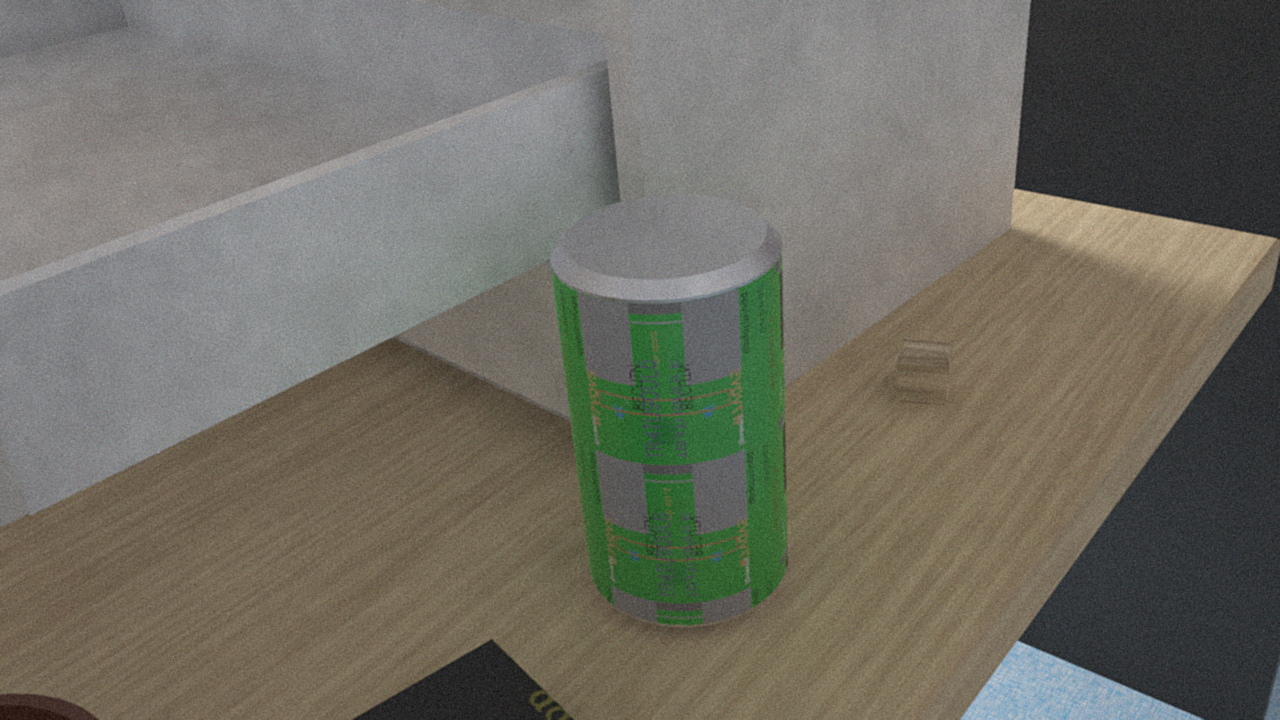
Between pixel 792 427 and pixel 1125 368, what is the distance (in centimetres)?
14.1

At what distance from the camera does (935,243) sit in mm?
545

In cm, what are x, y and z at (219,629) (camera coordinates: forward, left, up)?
(38.3, 13.8, -8.8)

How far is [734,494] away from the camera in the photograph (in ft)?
1.11

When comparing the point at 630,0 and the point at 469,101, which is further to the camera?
the point at 469,101

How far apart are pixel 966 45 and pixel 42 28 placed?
539mm

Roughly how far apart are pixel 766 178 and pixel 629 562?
159mm

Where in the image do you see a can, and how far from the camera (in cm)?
(677,404), 31.9 cm

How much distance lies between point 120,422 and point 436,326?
0.674ft

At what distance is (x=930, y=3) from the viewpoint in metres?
0.48

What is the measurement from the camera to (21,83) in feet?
2.08

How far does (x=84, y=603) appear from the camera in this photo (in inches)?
15.73

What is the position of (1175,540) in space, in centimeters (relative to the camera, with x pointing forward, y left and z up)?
(105.9, -48.7, -16.4)

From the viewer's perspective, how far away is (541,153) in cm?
37.3

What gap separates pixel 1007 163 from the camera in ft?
1.89

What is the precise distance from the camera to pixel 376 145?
0.34 meters

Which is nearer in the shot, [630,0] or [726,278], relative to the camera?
[726,278]

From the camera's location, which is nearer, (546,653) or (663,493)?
(663,493)
